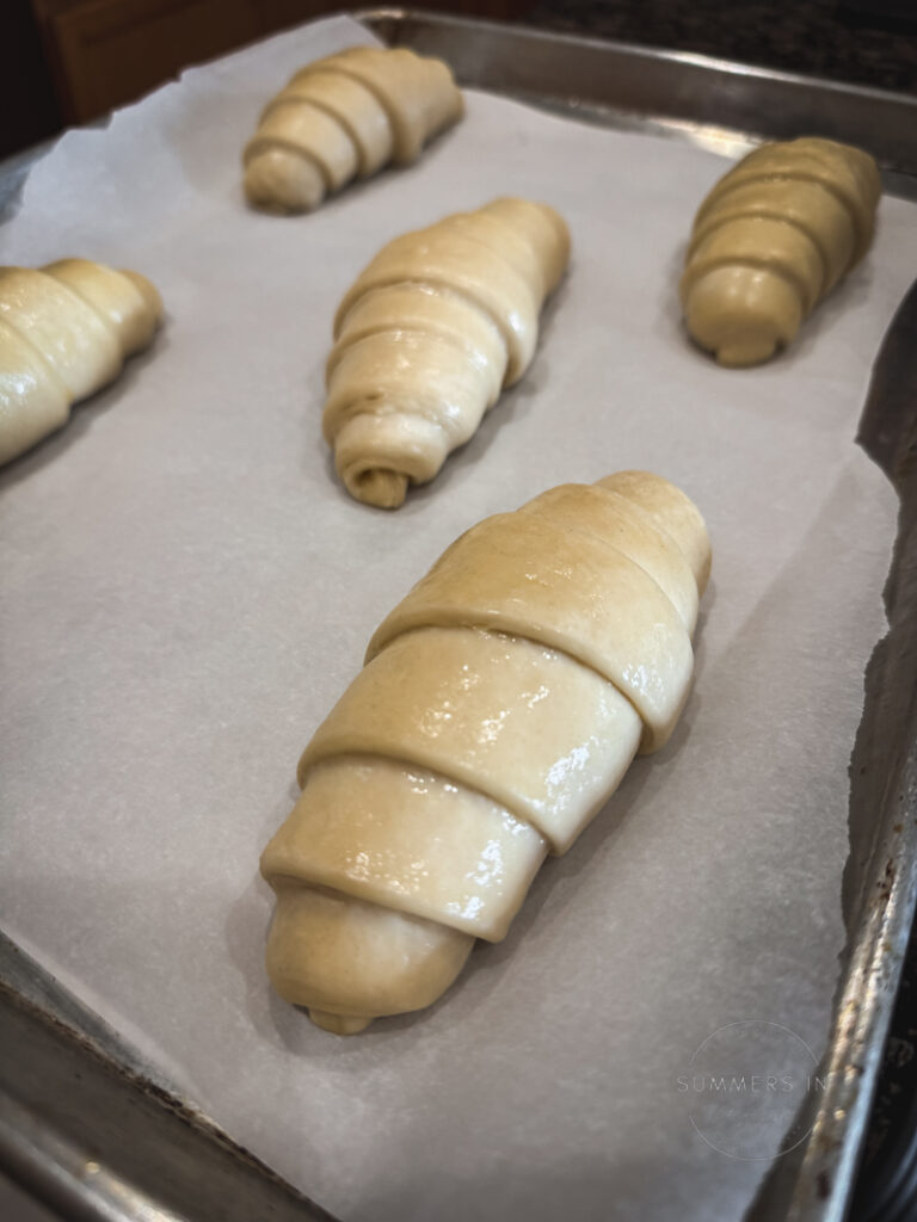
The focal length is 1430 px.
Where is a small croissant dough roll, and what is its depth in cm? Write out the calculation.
Location: (481, 741)
Edge pixels: (296, 1000), (663, 481)
Span in pixels = √((663 − 296)² + (1000 − 481)²) = 636 px
True span ≈ 10.5 cm
Depth = focal length × true span / span in pixels = 1430 × 10.5 / 636 = 23.6 cm
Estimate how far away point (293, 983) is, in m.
0.226
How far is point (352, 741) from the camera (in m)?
0.234
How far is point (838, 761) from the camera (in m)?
0.259
